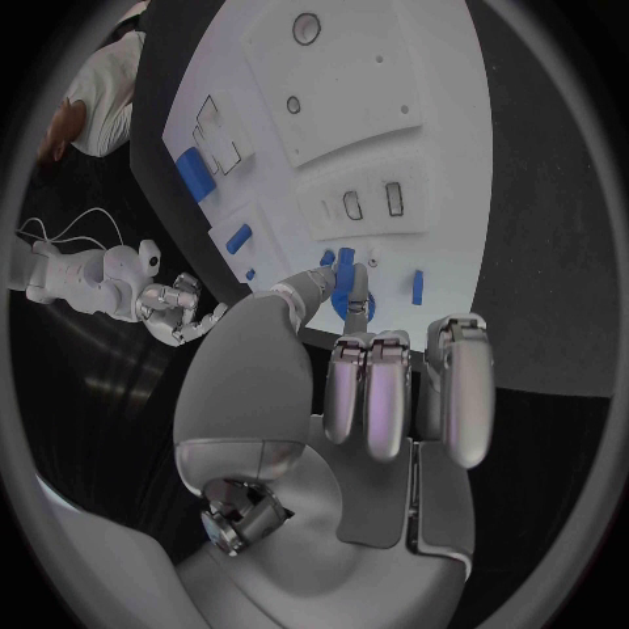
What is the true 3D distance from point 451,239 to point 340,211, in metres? 0.10m
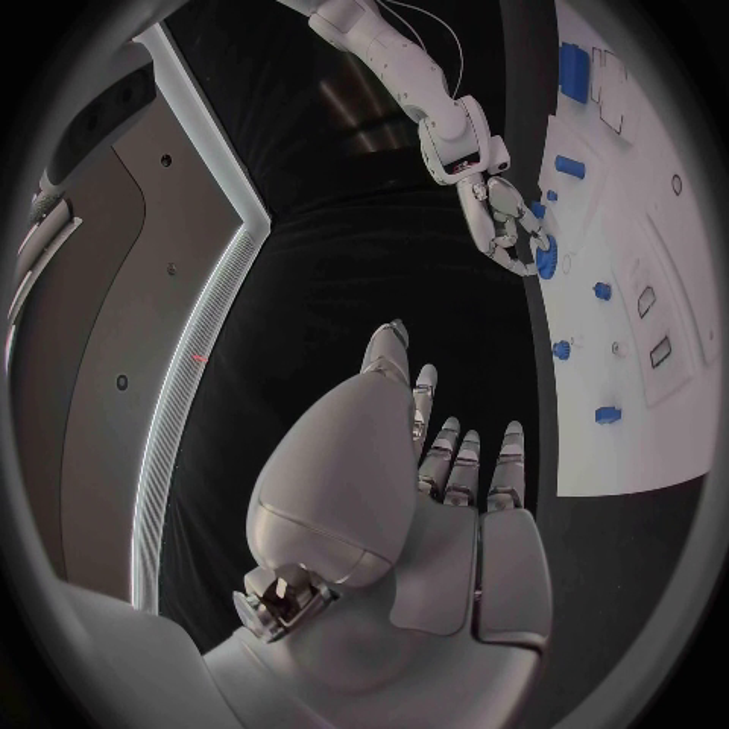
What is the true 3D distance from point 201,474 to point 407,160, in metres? 1.66m
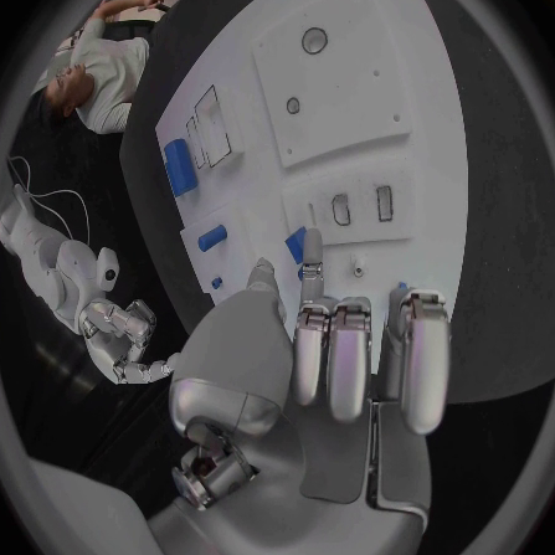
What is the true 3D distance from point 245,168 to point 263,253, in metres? 0.08m
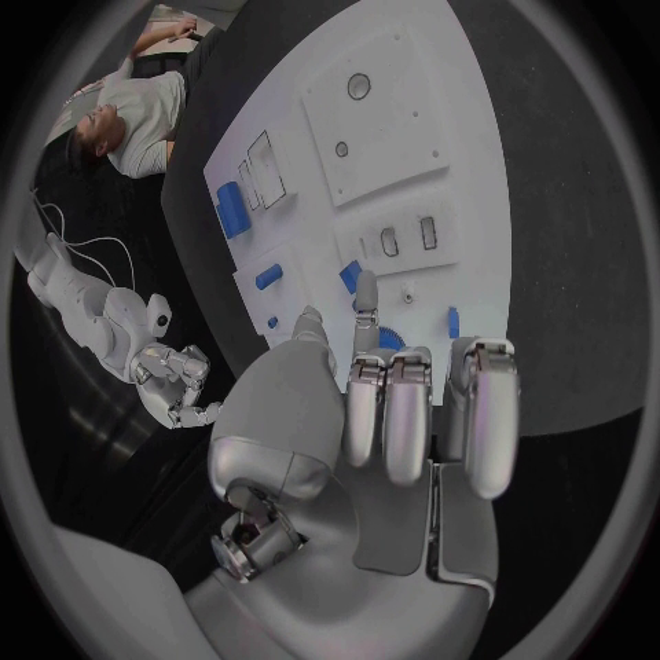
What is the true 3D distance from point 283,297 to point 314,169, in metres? 0.14m
